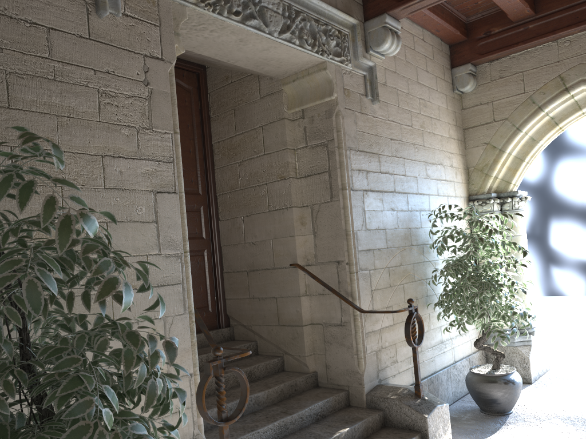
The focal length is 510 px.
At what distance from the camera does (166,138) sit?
2.26 meters

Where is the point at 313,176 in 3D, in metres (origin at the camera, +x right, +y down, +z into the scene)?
(0.14, -0.45, 3.45)

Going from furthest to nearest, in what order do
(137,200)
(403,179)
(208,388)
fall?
(403,179) → (208,388) → (137,200)

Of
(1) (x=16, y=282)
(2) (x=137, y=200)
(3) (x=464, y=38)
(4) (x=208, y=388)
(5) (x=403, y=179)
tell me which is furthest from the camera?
(3) (x=464, y=38)

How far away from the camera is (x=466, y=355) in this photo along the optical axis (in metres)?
4.45

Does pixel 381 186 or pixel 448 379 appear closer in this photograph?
pixel 381 186

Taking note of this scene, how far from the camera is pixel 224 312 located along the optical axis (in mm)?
3936

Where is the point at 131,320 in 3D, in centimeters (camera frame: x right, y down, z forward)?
(-65, 32, 205)

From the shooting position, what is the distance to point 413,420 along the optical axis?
9.93 feet

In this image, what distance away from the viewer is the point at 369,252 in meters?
3.42

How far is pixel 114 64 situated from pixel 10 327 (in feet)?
3.67

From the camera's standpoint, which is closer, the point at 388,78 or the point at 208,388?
the point at 208,388

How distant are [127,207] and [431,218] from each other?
2.77 metres

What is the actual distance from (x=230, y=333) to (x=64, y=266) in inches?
109

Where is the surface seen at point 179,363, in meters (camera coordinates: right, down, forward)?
(-0.49, 0.53, 2.21)

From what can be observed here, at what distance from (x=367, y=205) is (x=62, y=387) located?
2.73 metres

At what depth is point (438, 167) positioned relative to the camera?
4359mm

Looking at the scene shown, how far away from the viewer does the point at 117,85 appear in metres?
2.10

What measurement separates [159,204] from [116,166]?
25cm

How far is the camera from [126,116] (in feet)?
6.94

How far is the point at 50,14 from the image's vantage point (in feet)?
6.27

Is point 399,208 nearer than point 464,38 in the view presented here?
Yes

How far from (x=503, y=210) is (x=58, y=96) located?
159 inches
